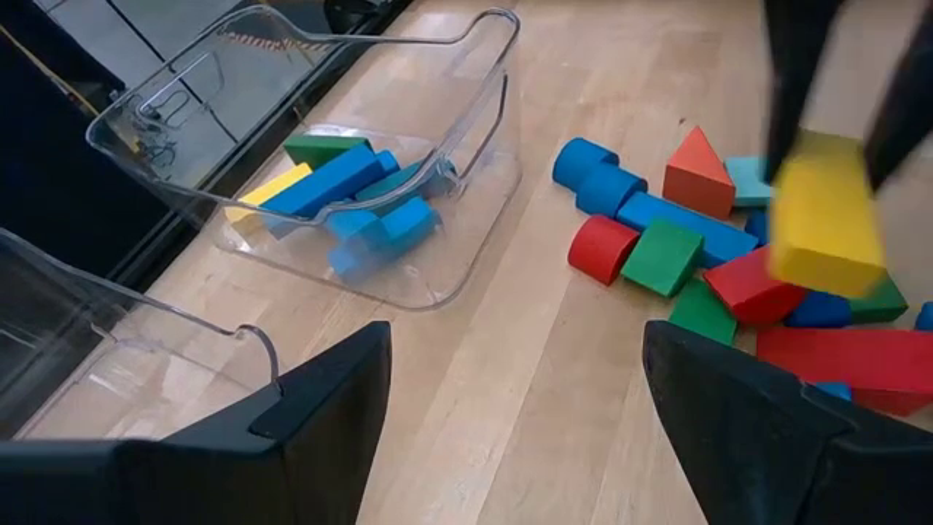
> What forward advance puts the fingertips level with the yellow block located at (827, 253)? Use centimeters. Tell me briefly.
Roughly 3cm ahead of the tips.
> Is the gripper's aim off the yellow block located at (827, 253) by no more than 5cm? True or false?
False.
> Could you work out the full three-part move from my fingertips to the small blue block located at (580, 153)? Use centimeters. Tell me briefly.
Estimate: 6cm right, 2cm up and 22cm forward.
